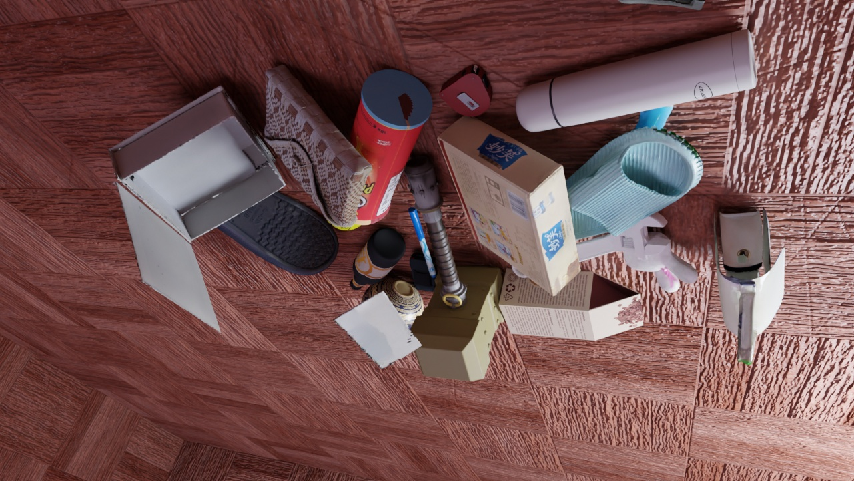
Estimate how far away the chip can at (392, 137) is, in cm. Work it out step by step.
Edges: (402, 71), (365, 225)
Actual size parallel to the image plane ≈ 19.8 cm
Size in the image = sqrt((402 - 365)^2 + (225 - 71)^2) = 158 px
Focal length ≈ 610 px
Distance = focal length * actual size / size in the image = 610 * 19.8 / 158 = 76.4 cm
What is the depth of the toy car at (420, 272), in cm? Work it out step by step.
Edges: (418, 248), (426, 291)
Actual size parallel to the image plane ≈ 7.3 cm
Size in the image = sqrt((426 - 418)^2 + (291 - 248)^2) = 44 px
Distance = focal length * actual size / size in the image = 610 * 7.3 / 44 = 101.2 cm
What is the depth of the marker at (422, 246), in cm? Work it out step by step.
Edges: (411, 207), (435, 278)
Actual size parallel to the image plane ≈ 11.7 cm
Size in the image = sqrt((435 - 411)^2 + (278 - 207)^2) = 75 px
Distance = focal length * actual size / size in the image = 610 * 11.7 / 75 = 95.2 cm
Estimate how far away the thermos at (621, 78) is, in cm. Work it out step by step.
Edges: (518, 118), (754, 57)
Actual size parallel to the image plane ≈ 24.1 cm
Size in the image = sqrt((754 - 518)^2 + (118 - 57)^2) = 244 px
Distance = focal length * actual size / size in the image = 610 * 24.1 / 244 = 60.2 cm
